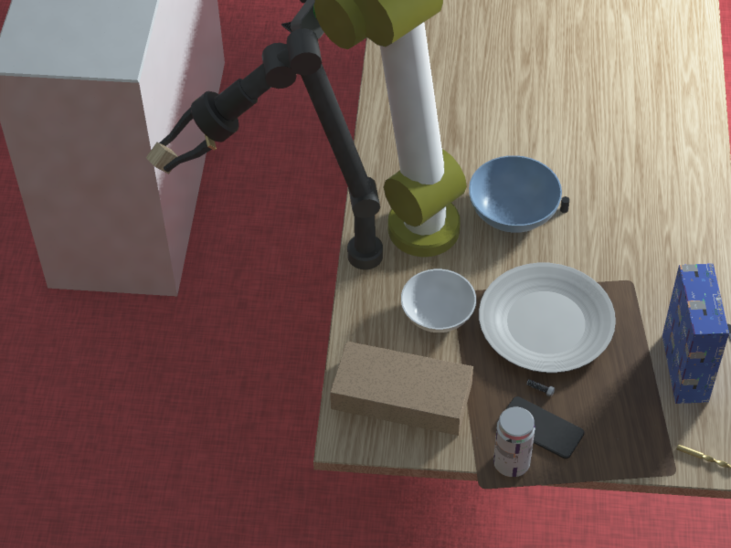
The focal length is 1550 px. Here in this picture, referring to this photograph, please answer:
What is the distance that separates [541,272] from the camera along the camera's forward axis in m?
2.95

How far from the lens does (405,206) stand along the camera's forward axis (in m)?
2.92

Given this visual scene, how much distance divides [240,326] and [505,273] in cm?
93.1

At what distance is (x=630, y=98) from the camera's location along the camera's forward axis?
3.25m

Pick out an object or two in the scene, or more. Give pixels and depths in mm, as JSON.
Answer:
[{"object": "box", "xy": [401, 387], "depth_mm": 2747}]

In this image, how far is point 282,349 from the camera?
3.63 m

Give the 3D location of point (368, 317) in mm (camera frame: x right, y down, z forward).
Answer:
(6, 81, 2911)

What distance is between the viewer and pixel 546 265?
116.25 inches

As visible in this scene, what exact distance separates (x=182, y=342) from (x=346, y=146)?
3.542 ft

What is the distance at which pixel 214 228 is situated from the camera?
385.8 centimetres

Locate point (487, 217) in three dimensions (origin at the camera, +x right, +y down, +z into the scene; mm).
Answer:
(233, -108, 2974)

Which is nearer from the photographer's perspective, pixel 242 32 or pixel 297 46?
pixel 297 46

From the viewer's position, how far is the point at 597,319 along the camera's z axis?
288.8cm

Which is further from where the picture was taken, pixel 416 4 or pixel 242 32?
pixel 242 32

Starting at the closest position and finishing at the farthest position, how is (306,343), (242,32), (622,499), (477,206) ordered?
(477,206)
(622,499)
(306,343)
(242,32)

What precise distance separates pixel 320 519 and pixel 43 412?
693mm

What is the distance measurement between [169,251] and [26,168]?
0.39m

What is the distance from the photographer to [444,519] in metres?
3.35
